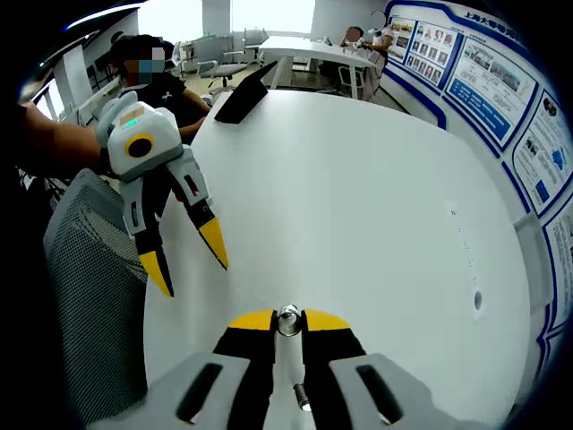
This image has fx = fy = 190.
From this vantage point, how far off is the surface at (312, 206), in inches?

11.3 in

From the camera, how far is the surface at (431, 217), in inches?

11.9 in

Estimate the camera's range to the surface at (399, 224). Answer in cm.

28.4 cm

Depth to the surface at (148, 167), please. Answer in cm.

14.3 cm

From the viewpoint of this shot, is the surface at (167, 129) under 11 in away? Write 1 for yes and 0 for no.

1

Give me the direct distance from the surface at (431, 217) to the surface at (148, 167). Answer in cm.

45.5 cm

